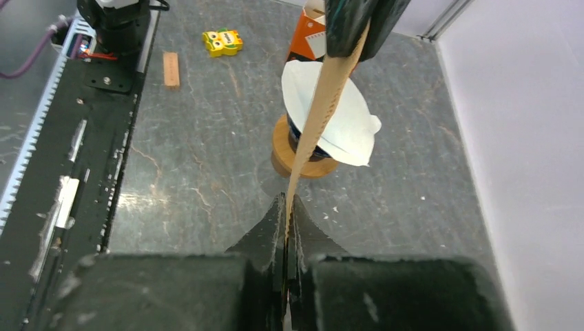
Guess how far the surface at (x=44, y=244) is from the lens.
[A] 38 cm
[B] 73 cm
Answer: [A]
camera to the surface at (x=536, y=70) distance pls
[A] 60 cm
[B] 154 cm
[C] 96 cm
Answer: [A]
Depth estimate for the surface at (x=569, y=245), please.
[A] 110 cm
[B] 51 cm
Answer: [B]
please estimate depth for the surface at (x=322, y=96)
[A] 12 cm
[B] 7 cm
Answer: [A]
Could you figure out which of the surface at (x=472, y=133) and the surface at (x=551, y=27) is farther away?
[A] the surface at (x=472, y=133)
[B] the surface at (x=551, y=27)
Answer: [A]
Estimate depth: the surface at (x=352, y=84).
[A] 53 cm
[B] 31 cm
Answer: [B]
